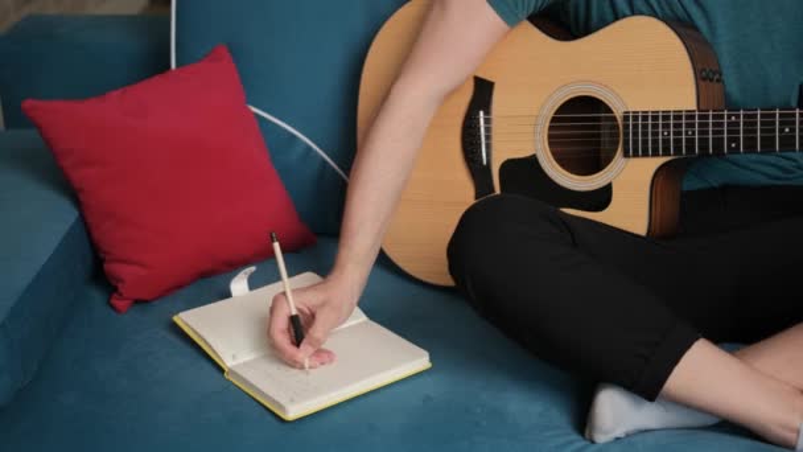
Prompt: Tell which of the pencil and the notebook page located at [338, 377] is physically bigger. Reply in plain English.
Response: For the notebook page located at [338, 377] versus the pencil, the larger object is the notebook page.

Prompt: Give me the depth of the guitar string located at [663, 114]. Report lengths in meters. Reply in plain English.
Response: The distance between the lens and the guitar string located at [663, 114] is 2.03 meters.

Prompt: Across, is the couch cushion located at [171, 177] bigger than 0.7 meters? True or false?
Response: false

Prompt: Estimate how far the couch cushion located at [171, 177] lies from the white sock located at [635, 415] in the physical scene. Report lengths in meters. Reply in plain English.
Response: Taking depth into account, the white sock located at [635, 415] and the couch cushion located at [171, 177] are 0.77 meters apart.

